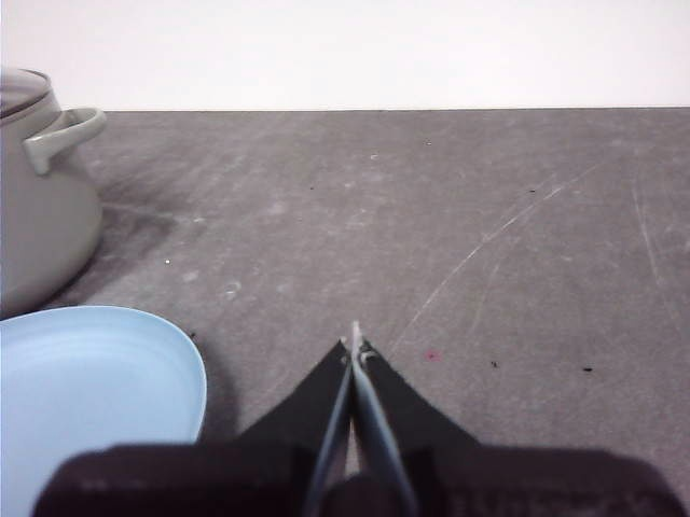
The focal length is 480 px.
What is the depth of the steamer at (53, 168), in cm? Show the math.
True size: about 15.0 cm
Opposite edges: (53, 91), (53, 293)
Size in pixels = 293 - 91 = 202 px
Depth = focal length * true size / size in pixels = 480 * 15.0 / 202 = 35.6 cm
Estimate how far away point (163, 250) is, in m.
0.428
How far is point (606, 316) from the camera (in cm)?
32.7
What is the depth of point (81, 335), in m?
0.315
